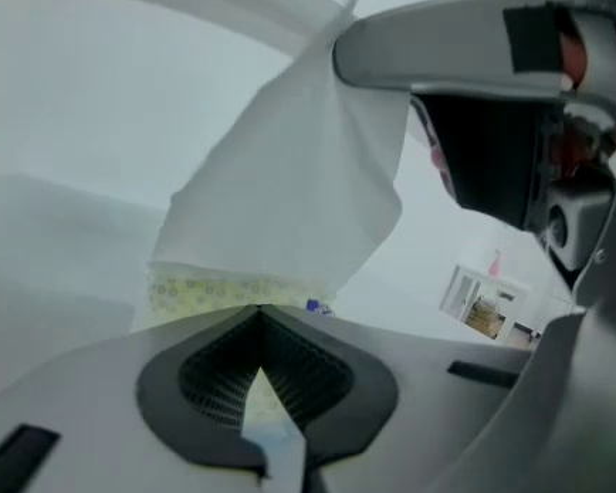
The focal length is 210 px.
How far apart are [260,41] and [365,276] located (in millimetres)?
1147

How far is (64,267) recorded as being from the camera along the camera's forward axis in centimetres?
36.9

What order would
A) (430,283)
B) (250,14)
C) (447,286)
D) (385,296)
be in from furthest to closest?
(447,286) → (430,283) → (385,296) → (250,14)

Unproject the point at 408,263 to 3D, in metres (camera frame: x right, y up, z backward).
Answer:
(0.645, -0.121, -1.399)

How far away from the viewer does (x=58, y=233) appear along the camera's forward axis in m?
0.349

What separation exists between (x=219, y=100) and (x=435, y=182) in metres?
1.344

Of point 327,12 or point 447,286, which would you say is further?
point 447,286

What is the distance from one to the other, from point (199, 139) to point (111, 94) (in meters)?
0.294

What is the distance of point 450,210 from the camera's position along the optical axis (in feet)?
5.150

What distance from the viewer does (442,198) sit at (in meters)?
1.417

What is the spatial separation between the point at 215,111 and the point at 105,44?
1.295 ft

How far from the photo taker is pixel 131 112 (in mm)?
380

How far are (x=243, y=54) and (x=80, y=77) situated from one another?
0.502m

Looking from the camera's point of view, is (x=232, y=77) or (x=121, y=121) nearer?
(x=121, y=121)

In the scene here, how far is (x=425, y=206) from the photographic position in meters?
1.302

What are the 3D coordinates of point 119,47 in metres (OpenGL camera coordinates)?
(-0.490, 0.532, -0.277)

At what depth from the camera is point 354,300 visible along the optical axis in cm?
119.8

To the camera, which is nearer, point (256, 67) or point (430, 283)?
point (256, 67)

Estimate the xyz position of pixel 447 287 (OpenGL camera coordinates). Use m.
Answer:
(1.372, -0.435, -2.050)

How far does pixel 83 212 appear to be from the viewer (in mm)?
389

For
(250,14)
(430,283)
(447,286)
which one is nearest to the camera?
(250,14)

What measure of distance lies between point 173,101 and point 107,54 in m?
0.252

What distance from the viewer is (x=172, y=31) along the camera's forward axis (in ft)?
1.104
